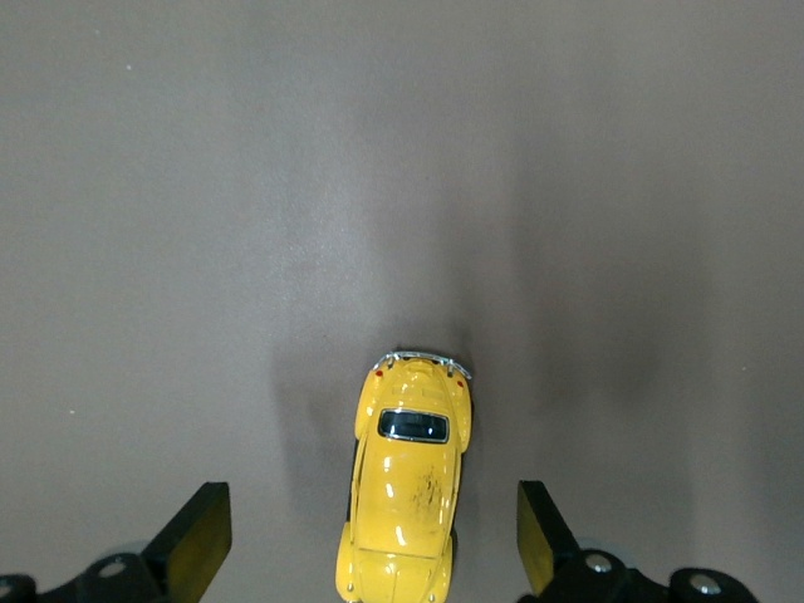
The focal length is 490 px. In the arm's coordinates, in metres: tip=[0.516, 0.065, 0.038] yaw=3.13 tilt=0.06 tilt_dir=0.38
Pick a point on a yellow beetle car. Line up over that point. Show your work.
Yellow beetle car: pixel (415, 407)
Where the gripper would land: (377, 483)
Gap right in the picture ≈ 0.013 m
Gap up in the picture ≈ 0.024 m
Picture right, in the arm's axes = (cos(yaw), sin(yaw)) = (cos(3.13), sin(3.13)) = (-1.000, 0.012)
Picture up, in the arm's axes = (-sin(yaw), cos(yaw)) = (-0.012, -1.000)
Move = gap right × picture right + gap up × picture up = 0.013 × (-1.000, 0.012) + 0.024 × (-0.012, -1.000) = (-0.013, -0.024) m
Target = tip + move = (0.516, 0.065) + (-0.013, -0.024) = (0.503, 0.041) m
Distance to move = √((-0.013)² + (-0.024)²) = 0.027 m
Already lined up (within 0.02 m)? 0.027 ≥ 0.02, so no
